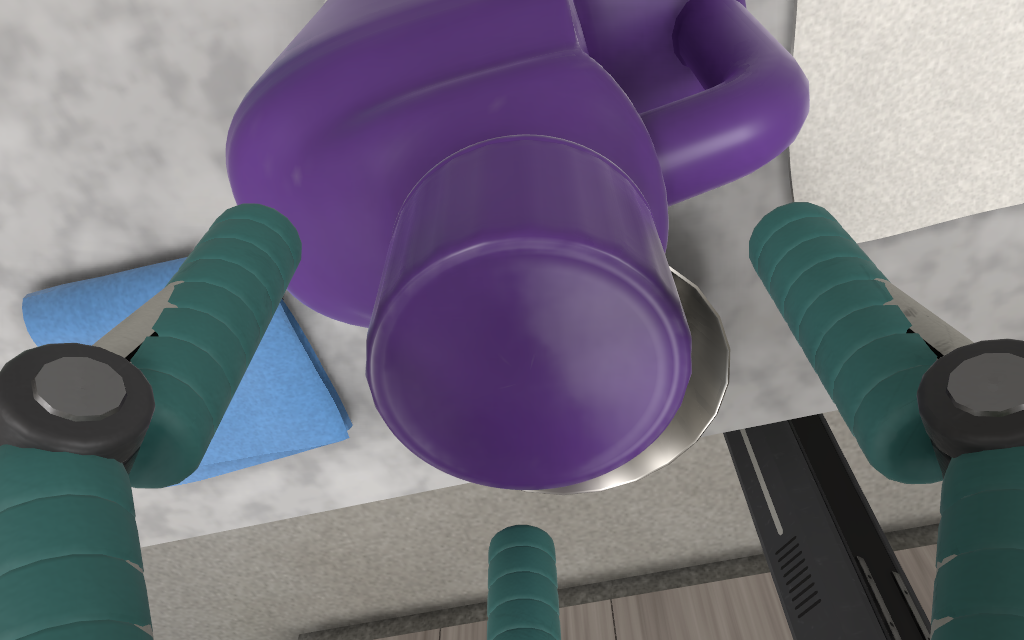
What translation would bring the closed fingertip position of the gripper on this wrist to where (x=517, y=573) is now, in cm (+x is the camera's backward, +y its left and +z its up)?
(-1.8, 0.1, -3.8)

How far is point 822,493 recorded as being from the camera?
96.2 centimetres

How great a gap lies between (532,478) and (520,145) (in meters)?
0.063

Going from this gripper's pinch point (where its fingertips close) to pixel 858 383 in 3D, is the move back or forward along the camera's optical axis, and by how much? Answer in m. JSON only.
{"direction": "back", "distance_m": 0.044}

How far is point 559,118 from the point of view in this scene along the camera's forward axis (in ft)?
0.516

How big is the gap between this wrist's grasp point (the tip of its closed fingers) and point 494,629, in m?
0.048

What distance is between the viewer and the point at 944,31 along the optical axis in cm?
37.2

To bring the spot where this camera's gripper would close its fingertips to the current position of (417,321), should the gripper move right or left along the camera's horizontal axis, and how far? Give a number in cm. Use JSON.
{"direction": "left", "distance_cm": 1.8}

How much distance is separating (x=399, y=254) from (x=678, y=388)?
0.054 meters

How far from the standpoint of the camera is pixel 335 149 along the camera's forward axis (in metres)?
0.177

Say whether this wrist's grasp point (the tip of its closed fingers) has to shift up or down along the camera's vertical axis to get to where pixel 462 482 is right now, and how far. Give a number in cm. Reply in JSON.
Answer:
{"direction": "down", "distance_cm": 10.7}

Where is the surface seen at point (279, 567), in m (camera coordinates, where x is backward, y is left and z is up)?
(-2.001, 0.609, -0.648)

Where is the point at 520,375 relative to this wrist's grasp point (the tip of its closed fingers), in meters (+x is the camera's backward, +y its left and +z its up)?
(-0.002, 0.001, 0.001)

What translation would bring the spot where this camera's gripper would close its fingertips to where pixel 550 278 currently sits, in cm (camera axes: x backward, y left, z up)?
(0.9, -0.4, 1.7)

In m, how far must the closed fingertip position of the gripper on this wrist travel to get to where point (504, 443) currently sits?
0.017

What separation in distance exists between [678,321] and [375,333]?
0.163 ft

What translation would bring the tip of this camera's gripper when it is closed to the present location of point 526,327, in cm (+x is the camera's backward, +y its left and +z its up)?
(0.4, 0.0, 0.9)

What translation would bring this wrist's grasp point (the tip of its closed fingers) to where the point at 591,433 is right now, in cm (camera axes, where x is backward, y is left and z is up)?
(-0.9, -1.2, -1.0)

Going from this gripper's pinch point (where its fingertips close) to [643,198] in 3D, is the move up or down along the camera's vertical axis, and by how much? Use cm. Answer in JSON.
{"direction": "up", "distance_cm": 3.5}

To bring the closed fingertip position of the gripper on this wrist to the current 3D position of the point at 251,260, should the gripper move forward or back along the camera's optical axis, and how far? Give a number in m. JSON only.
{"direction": "back", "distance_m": 0.026}
